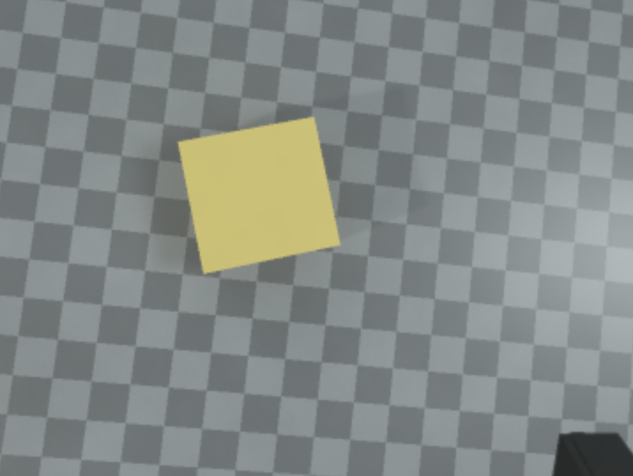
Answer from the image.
the surface at <614, 170> depth estimate (cm)	25
range offset the surface at <577, 423> behind the surface at <213, 207> (cm)	4
spatial distance the surface at <213, 207> to the surface at <549, 45> (cm)	16
depth to the block at <259, 193> (cm)	21
